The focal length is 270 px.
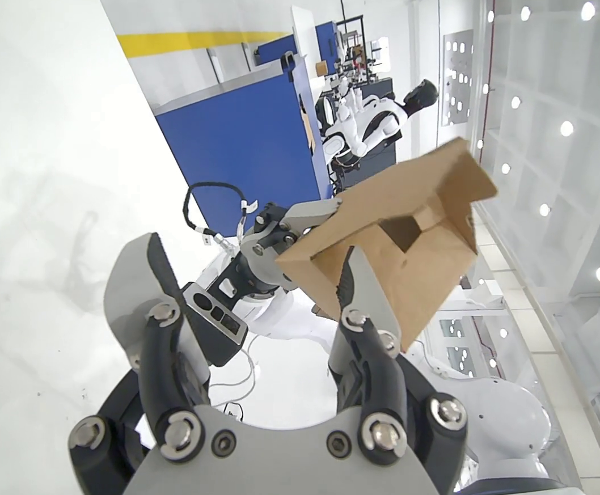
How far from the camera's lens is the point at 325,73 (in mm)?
2154

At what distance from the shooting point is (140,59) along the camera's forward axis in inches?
50.21

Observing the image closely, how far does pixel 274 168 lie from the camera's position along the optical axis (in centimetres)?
107.2

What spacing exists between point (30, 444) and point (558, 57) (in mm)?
7536

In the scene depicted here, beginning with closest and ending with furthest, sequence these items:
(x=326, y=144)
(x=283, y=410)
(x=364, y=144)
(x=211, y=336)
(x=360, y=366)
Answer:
(x=360, y=366) → (x=211, y=336) → (x=364, y=144) → (x=326, y=144) → (x=283, y=410)

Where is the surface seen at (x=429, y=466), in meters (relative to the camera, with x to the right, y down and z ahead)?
(0.031, 0.052, 0.062)

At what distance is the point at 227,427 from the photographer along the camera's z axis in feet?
0.192

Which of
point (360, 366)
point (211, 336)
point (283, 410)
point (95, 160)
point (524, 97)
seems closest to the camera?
point (360, 366)

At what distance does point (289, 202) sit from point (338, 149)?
4.460 feet

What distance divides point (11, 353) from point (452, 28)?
8.648 m

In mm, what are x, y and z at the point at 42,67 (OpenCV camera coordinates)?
(-302, -214, 281)

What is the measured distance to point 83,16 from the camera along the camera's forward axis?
0.331m

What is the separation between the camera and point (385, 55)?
6.409 meters

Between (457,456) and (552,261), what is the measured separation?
25.668ft

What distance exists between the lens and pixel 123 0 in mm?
1181

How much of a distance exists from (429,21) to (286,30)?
447.6cm

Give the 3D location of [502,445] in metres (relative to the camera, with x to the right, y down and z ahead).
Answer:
(0.299, 0.290, 0.382)

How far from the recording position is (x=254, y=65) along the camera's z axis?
2.570 metres

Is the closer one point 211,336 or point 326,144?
point 211,336

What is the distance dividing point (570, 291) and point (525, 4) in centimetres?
568.9

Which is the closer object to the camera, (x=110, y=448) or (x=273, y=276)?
(x=110, y=448)

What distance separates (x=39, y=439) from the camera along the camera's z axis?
0.245 metres

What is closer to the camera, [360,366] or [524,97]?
[360,366]
